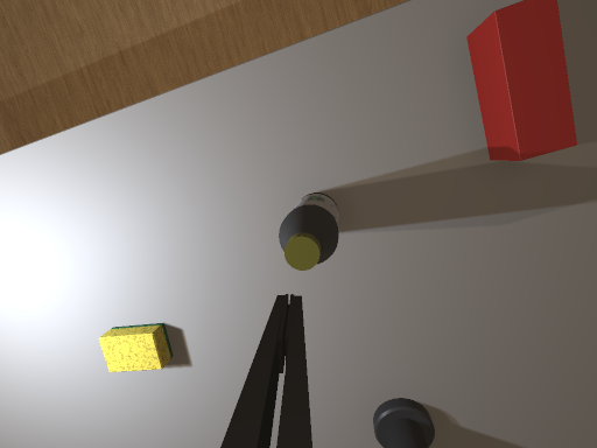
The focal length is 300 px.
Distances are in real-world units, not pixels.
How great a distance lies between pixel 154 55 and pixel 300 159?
125.9cm

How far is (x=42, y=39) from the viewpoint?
1354mm

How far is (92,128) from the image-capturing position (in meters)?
0.444

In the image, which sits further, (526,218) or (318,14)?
(318,14)

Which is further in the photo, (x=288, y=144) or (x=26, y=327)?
(x=26, y=327)

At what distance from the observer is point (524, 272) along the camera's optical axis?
409mm

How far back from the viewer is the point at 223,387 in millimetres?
514

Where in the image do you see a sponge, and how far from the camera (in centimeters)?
(137, 348), 47.8 centimeters

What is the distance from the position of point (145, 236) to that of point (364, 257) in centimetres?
33.4

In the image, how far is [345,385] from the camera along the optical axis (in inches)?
18.98

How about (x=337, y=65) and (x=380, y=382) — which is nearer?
(x=337, y=65)

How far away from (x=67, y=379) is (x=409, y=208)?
664 mm

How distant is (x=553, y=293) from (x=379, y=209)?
259mm

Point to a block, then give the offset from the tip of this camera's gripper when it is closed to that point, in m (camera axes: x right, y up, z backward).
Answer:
[522, 81], offset (0.228, 0.186, -0.145)

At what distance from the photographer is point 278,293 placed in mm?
463

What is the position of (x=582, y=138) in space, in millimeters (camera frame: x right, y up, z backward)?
(342, 103, -366)

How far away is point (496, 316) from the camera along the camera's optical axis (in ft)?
1.401

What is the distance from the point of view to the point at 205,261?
46.7cm

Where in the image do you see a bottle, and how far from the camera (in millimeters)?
(314, 225), 280 millimeters

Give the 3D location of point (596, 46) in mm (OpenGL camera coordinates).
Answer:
(338, 201, -345)
